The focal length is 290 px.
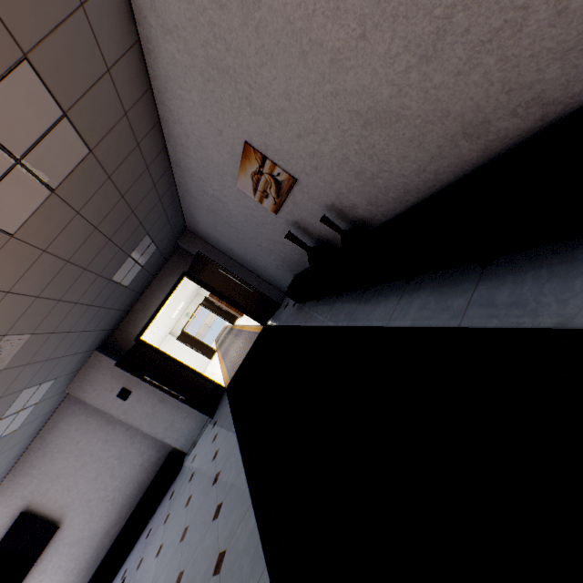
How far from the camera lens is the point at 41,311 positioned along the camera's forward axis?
11.6 ft

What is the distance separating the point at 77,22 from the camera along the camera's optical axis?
6.20 feet

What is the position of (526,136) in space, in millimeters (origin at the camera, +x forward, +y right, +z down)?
(1547, 1250, -824)

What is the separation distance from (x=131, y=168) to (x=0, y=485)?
24.1 feet

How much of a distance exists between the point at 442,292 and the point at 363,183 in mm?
1139

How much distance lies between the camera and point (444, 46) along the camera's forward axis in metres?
1.40

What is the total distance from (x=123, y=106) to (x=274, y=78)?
1.60 m

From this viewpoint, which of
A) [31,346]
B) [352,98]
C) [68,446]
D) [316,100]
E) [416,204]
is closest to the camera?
[352,98]

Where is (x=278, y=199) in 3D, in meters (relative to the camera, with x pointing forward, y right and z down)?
(3.51, -0.16, -1.10)

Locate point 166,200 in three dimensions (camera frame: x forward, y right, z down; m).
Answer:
(4.98, -2.14, -1.55)

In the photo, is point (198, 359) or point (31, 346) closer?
point (31, 346)

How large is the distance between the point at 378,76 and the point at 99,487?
8.80 metres

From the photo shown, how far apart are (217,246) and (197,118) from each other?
4321 millimetres

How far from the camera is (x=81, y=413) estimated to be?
656cm

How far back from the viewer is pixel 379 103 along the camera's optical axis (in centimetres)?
182

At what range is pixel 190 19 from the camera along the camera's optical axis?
6.59ft

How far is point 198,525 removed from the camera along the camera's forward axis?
3609 mm

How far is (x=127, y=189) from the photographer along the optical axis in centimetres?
364

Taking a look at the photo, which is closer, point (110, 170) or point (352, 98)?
point (352, 98)

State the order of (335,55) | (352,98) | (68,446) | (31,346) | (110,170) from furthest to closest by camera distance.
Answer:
(68,446) → (31,346) → (110,170) → (352,98) → (335,55)

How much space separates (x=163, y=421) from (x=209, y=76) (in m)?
6.71

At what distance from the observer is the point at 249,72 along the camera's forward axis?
7.01 ft

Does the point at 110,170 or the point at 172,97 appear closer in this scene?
the point at 172,97
